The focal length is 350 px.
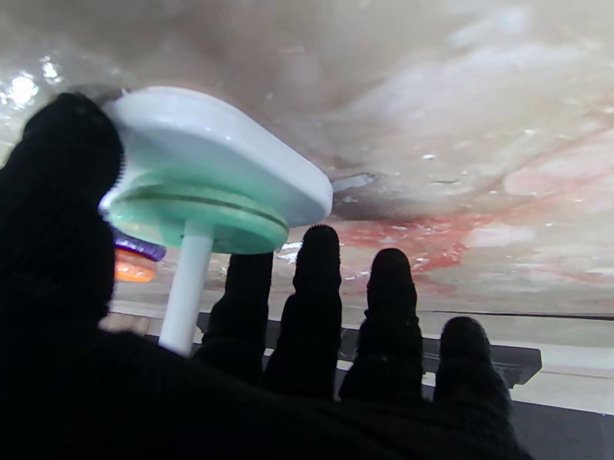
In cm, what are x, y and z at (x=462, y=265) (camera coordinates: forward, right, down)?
(24.7, 10.5, 2.4)

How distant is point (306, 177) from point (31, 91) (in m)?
0.08

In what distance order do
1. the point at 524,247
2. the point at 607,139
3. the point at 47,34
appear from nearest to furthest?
the point at 47,34 → the point at 607,139 → the point at 524,247

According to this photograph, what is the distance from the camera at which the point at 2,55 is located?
0.254 feet

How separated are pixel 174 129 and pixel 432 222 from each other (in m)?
0.13

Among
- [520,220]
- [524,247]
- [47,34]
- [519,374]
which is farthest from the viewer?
[519,374]

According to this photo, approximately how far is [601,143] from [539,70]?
43 mm

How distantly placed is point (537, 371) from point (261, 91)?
0.49 metres

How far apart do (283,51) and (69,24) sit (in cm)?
4.6

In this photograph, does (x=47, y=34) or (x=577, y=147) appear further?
(x=577, y=147)

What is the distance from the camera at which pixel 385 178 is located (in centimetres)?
12.9

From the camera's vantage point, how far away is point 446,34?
0.229 ft

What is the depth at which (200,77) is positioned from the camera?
0.271 ft

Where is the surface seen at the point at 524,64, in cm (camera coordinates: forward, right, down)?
(7.7, 4.6, -3.5)

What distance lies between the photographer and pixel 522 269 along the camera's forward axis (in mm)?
246

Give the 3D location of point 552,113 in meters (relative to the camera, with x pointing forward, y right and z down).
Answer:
(0.092, 0.062, -0.029)

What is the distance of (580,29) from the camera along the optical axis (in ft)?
0.23

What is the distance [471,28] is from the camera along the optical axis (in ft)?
0.23

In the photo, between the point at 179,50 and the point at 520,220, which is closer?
the point at 179,50

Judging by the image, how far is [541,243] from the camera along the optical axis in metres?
0.19

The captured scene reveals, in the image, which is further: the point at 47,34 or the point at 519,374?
the point at 519,374

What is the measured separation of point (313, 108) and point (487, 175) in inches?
2.71

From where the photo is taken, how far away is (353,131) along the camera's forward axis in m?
0.10
